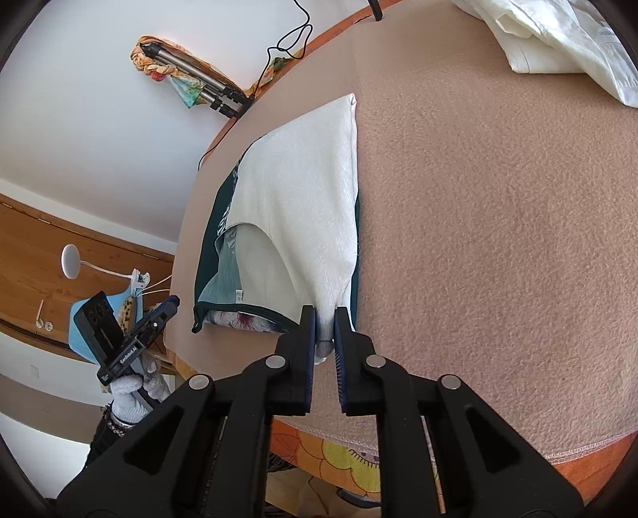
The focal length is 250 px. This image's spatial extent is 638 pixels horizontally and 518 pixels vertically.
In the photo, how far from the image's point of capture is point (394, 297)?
0.137 metres

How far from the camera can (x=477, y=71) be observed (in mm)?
121

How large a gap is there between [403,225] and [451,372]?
0.296ft

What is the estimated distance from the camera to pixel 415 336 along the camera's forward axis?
0.122 meters

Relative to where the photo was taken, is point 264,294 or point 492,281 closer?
point 492,281

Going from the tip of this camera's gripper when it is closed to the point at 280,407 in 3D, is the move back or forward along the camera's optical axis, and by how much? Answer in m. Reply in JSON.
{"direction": "back", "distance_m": 0.066}

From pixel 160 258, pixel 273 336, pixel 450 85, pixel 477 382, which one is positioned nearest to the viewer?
pixel 477 382

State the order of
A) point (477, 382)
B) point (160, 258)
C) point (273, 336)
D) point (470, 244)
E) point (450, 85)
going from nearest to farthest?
point (477, 382)
point (470, 244)
point (450, 85)
point (273, 336)
point (160, 258)

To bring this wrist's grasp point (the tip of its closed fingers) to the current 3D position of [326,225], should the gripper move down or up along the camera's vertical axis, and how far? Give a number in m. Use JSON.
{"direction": "up", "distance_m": 0.051}

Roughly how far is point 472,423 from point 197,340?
0.372 metres

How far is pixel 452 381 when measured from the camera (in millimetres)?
62

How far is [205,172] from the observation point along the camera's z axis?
1.843 ft

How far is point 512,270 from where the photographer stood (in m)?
0.095

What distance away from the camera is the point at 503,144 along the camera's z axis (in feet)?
0.348

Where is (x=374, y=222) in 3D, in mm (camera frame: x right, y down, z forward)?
(36, -20, 160)

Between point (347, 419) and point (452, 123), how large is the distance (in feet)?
0.684

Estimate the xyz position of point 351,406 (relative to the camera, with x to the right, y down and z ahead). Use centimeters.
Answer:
(0.9, 4.6, 6.3)

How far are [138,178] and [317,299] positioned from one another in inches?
44.39

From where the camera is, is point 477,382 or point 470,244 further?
point 470,244

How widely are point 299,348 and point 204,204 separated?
47.1 centimetres

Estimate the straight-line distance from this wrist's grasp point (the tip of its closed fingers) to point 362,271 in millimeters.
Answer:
45

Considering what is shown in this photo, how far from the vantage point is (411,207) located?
143mm

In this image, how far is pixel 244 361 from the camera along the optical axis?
0.221 metres

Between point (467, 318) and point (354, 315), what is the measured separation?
0.229 ft

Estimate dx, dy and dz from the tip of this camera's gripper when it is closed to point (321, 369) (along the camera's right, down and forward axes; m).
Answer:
(-0.001, 0.044, 0.027)

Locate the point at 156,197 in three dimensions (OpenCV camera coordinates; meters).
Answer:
(-0.816, -0.274, 1.007)

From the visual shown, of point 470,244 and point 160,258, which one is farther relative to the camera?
point 160,258
